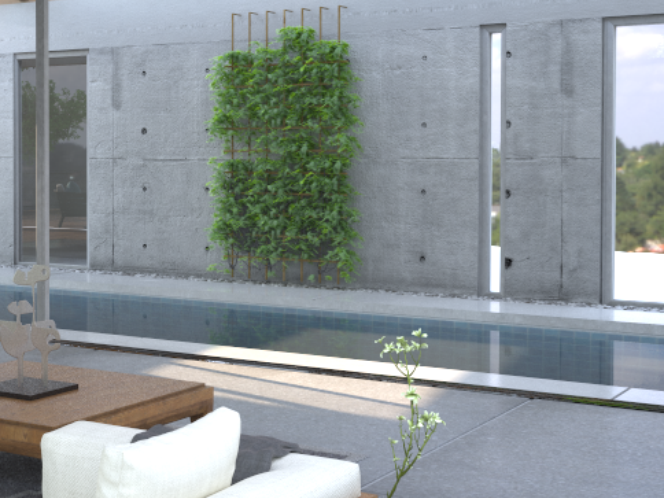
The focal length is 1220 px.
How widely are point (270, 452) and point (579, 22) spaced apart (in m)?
8.32

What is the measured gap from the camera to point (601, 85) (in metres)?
10.8

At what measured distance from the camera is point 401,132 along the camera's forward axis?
1163 cm

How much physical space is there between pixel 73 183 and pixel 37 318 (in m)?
5.30

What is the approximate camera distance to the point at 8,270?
8596 millimetres

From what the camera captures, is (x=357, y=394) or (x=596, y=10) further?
(x=596, y=10)

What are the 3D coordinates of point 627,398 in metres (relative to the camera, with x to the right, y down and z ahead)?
(1.58, 0.80, 6.86)

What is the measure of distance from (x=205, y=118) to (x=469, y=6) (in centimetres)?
305

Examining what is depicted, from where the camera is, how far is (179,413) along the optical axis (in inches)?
194

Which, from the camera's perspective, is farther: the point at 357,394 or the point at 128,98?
the point at 128,98

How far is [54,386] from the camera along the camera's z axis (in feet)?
16.1

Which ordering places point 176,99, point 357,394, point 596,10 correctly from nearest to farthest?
point 357,394
point 596,10
point 176,99

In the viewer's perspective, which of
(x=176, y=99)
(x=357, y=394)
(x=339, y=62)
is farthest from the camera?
(x=176, y=99)

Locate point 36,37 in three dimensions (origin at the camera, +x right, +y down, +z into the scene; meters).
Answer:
(-2.07, -1.48, 8.34)

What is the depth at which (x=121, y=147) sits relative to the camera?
13137 mm

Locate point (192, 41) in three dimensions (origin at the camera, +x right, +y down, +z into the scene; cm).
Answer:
(-146, -218, 1262)

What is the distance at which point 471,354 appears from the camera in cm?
859

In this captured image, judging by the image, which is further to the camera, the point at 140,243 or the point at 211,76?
the point at 140,243

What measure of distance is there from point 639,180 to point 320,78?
3085 millimetres

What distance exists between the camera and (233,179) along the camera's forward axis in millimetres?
12292

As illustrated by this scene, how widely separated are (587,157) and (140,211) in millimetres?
4831

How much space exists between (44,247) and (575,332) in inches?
163

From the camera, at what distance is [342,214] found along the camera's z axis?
38.8 feet
